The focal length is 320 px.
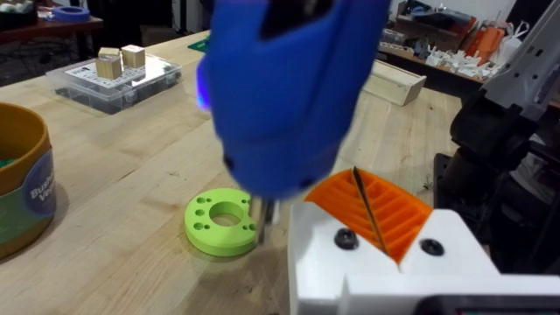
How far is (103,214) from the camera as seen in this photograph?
35.2cm

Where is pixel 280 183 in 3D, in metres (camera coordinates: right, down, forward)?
(0.001, 0.007, 0.092)

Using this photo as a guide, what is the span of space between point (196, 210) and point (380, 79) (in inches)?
23.75

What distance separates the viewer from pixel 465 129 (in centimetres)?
43.7

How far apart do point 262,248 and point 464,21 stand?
1953mm

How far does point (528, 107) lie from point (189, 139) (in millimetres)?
460

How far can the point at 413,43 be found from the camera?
182.7 centimetres

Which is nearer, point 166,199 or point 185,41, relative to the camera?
point 166,199

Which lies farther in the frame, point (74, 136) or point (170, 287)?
point (74, 136)

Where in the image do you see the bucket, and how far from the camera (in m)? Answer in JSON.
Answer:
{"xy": [21, 183], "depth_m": 0.272}

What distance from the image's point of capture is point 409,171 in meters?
0.528

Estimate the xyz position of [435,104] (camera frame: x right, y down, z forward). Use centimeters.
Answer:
(40.3, -14.4, 81.4)

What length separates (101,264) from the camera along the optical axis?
302 millimetres

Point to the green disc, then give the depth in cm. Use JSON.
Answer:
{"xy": [221, 222], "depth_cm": 36.6}

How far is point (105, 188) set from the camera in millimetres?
384

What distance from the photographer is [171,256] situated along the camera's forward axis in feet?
1.059

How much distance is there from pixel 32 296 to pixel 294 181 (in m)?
0.296

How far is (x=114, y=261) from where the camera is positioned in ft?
1.011

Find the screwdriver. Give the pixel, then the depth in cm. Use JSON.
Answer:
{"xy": [289, 87], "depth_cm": 7.2}

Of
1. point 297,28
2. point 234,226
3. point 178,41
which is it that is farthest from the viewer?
point 178,41
